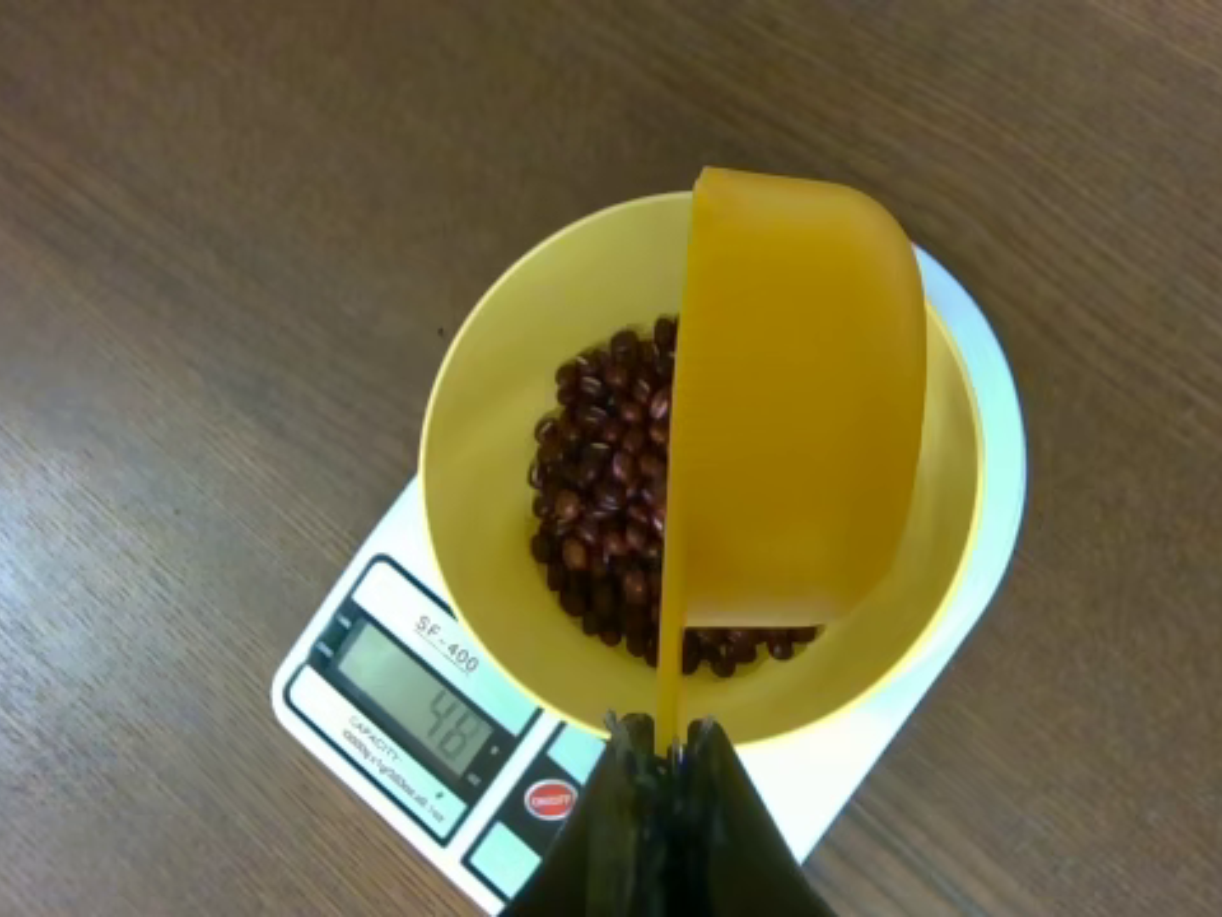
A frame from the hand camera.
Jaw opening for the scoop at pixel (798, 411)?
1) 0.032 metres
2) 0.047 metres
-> 1
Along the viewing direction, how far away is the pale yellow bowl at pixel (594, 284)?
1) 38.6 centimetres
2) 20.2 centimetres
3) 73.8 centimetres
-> 2
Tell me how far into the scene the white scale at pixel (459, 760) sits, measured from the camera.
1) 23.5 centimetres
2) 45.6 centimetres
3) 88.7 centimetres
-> 1
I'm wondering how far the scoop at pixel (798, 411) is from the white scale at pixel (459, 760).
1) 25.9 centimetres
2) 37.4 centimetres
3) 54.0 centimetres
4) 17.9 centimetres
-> 4
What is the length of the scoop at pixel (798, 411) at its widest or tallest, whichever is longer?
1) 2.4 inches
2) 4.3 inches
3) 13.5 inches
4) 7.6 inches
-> 1
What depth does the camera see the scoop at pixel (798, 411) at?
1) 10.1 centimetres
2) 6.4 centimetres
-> 1
